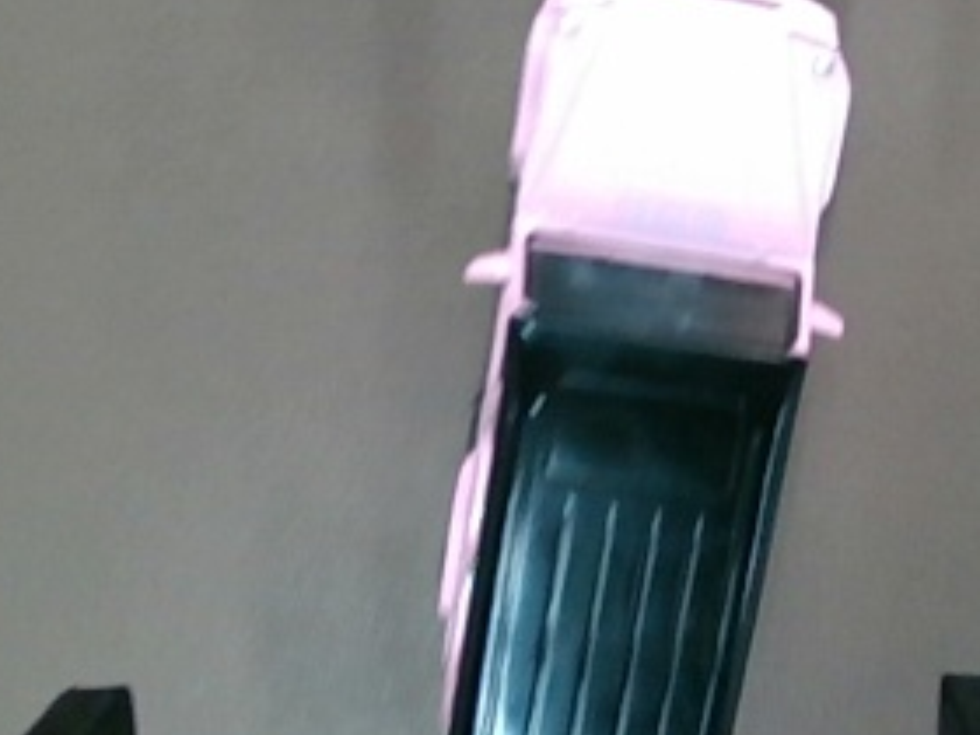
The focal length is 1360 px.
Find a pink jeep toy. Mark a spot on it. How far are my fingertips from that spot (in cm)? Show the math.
Where the fingertips would meet: pixel (545, 713), depth: about 16.4 cm
Pink jeep toy: pixel (684, 96), depth: about 19.1 cm
Forward = object depth - fingertip depth = 19.1 - 16.4 = 2.7 cm
Right of the fingertips: about 1.8 cm
Down from the fingertips: about -7.7 cm
Straight-line distance = sqrt(forward^2 + right^2 + down^2) = sqrt(2.7^2 + 1.8^2 + (-7.7)^2) = 8.4 cm
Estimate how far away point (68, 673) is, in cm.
23.4
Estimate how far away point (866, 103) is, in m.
0.220
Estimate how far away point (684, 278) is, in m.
0.185
